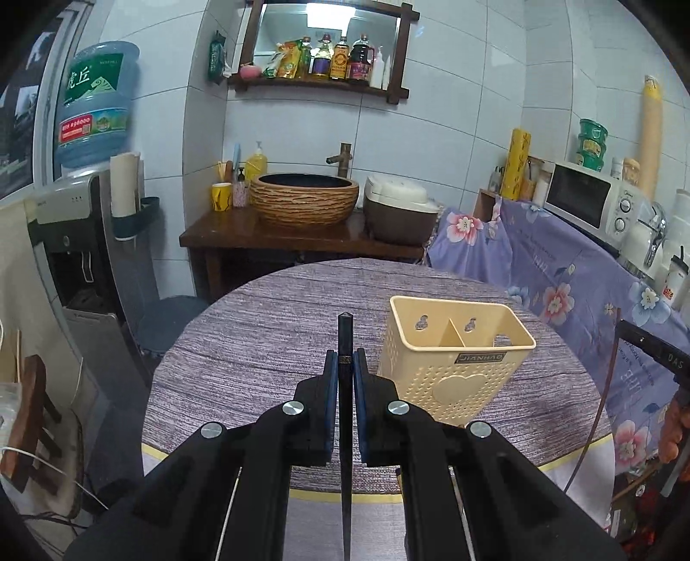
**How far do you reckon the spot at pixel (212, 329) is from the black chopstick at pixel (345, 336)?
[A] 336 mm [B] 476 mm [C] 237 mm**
[A]

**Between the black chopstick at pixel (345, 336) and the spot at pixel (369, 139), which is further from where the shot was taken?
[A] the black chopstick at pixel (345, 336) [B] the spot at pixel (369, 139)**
[B]

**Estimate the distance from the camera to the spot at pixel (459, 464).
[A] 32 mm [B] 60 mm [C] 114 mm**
[B]

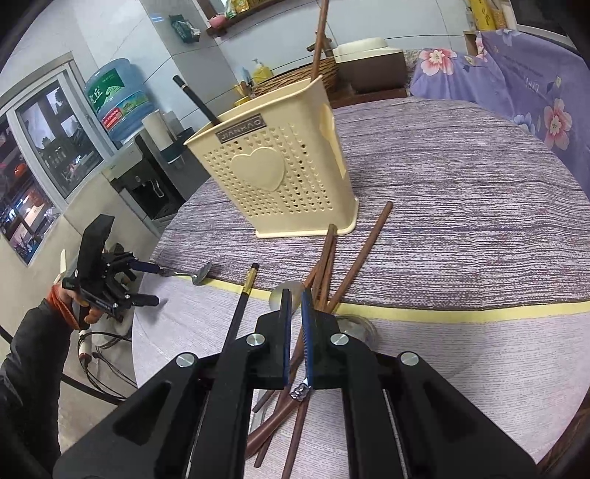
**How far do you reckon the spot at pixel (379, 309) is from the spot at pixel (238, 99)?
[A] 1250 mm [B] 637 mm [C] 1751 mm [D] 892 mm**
[A]

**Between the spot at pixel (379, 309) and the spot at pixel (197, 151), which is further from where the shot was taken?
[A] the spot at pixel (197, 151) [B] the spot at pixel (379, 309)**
[A]

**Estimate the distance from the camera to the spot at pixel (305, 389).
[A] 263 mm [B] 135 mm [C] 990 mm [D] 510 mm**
[B]

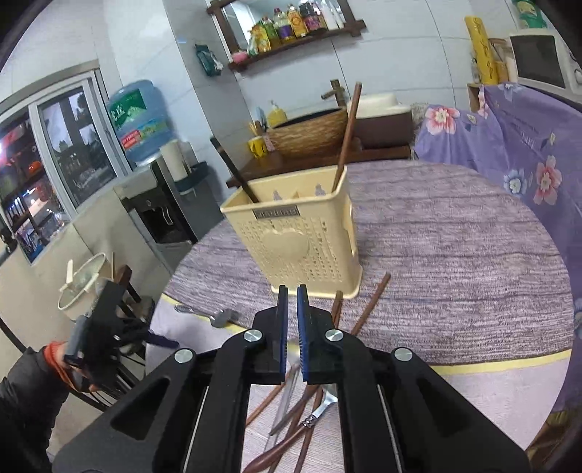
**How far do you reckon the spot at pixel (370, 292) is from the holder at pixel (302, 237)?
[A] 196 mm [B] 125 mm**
[B]

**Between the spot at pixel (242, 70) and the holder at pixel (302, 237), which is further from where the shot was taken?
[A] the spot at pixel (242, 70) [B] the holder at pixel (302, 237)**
[A]

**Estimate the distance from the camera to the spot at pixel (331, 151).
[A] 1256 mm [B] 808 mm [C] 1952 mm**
[B]

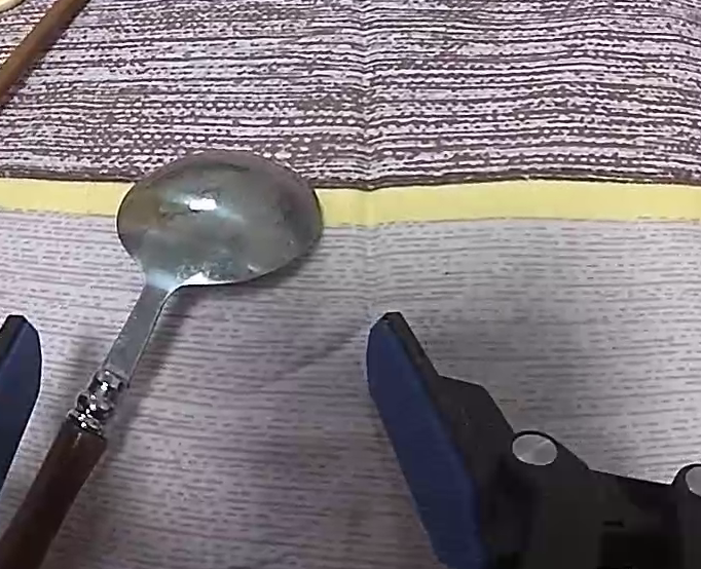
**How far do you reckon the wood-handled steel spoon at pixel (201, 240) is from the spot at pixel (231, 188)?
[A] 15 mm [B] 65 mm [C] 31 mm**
[A]

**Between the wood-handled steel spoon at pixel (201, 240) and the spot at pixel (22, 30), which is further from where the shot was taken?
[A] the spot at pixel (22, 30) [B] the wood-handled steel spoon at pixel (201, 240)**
[A]

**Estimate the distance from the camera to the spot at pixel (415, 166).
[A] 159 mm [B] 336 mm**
[A]

